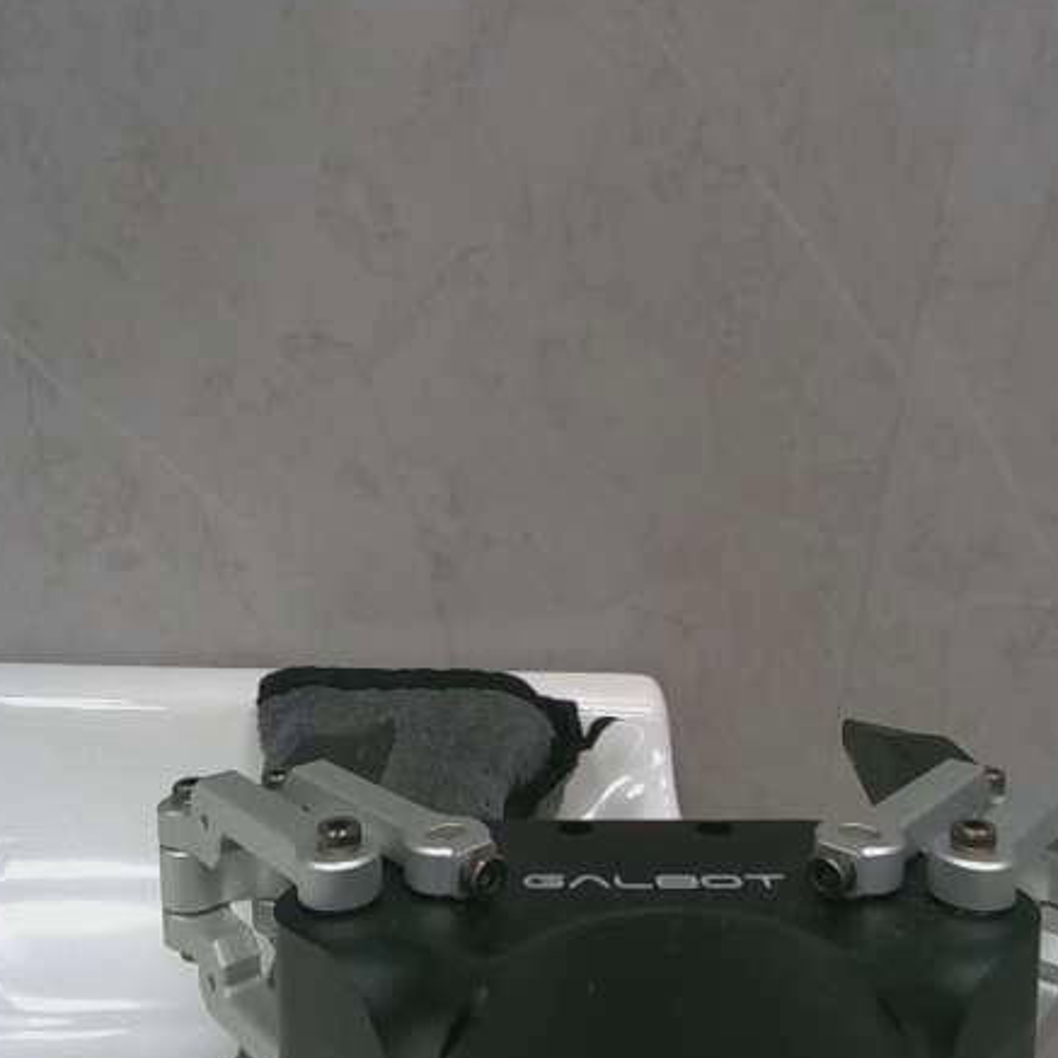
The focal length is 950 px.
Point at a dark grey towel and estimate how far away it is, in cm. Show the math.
Location: (458, 742)
Endpoints: (261, 740), (583, 746)
Apparent size = √((583 - 261)² + (746 - 740)²) = 322 px
Physical size ≈ 9.4 cm
Depth = focal length · physical size / apparent size = 950 · 9.4 / 322 = 27.7 cm
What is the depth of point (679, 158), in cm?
28.5
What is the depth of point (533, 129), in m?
0.28
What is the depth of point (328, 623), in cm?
31.5
